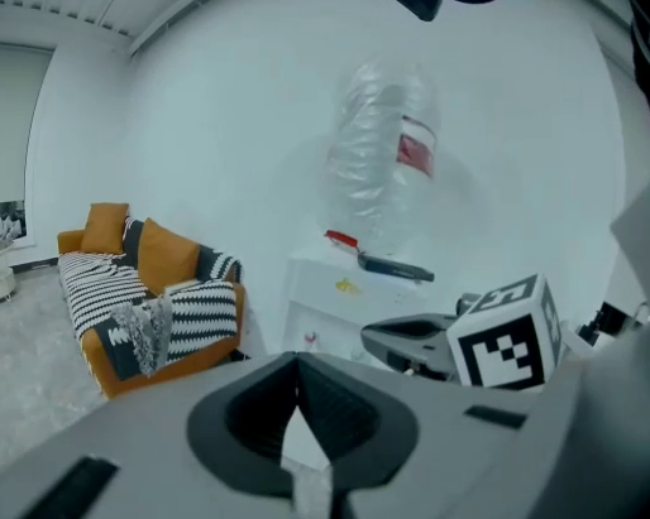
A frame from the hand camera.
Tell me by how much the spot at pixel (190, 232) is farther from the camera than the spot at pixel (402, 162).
595 mm
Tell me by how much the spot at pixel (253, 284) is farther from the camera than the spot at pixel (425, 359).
721 mm
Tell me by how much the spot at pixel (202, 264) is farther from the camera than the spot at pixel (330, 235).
381 mm
